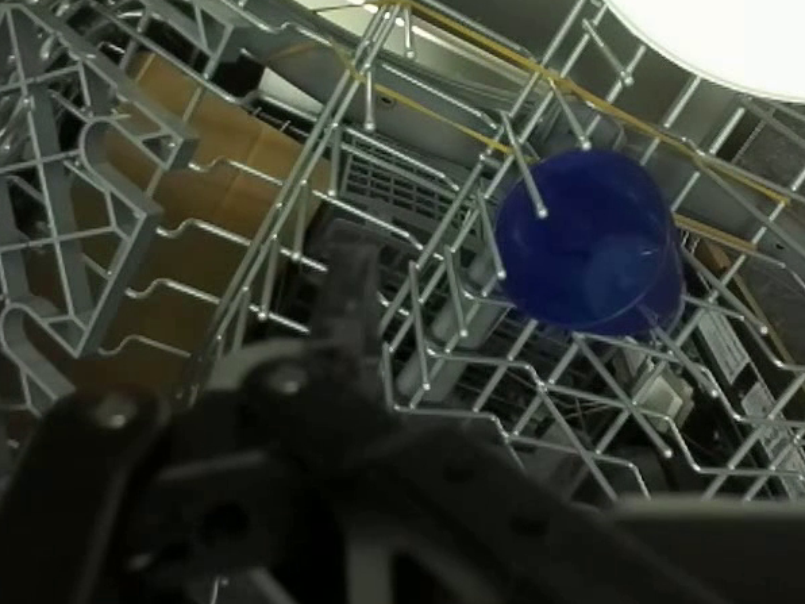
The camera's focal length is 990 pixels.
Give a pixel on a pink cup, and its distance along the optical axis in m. no pink cup in this image
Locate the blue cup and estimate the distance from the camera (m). (589, 243), 0.411m
